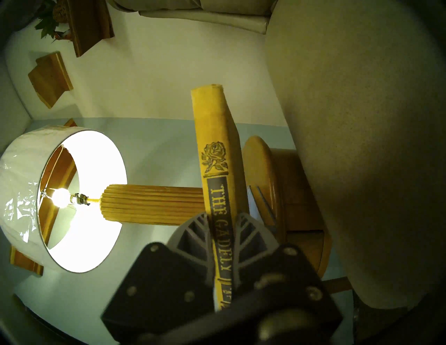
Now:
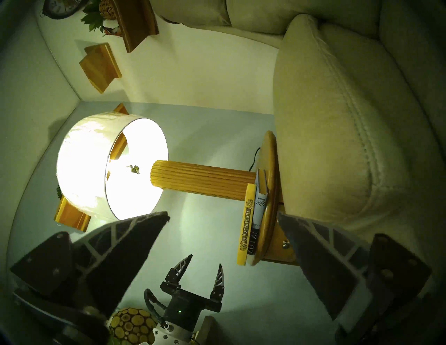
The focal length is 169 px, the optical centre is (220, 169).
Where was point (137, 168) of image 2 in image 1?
[84, 197]
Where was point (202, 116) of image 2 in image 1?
[167, 129]
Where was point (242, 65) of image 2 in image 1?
[208, 70]
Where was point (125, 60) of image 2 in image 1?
[76, 69]
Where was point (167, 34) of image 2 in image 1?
[123, 37]
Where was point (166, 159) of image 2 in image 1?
[124, 183]
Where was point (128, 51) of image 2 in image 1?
[78, 55]
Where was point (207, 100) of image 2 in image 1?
[170, 111]
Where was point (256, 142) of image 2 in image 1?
hidden
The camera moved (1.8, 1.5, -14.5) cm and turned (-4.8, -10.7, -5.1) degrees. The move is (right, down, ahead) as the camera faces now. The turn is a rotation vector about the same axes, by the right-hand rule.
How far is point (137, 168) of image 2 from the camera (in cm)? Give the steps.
Same point in image 1: (84, 197)
Lens distortion: too large to triangulate
Depth by eye ≈ 72.5 cm
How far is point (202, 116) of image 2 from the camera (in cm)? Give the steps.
Same point in image 1: (167, 129)
Lens distortion: small
Corrected for the turn = (167, 129) rotated by (4.8, 10.7, 5.1) degrees = (204, 112)
Parallax in y = 112 - 116 = -4 px, too small to triangulate
Depth by eye ≈ 138.1 cm
